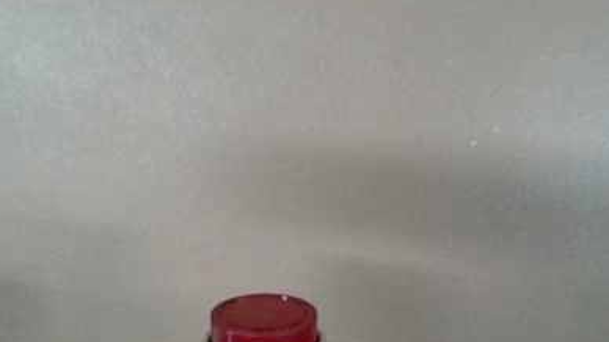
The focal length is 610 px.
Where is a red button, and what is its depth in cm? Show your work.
Location: (261, 328)
Edges: (211, 328), (316, 328)
Size in the image = 316 - 211 = 105 px
True size: about 2.2 cm
Depth = focal length * true size / size in the image = 610 * 2.2 / 105 = 12.8 cm
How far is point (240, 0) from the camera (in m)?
0.218
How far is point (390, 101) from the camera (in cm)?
22.7
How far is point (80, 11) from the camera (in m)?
0.217
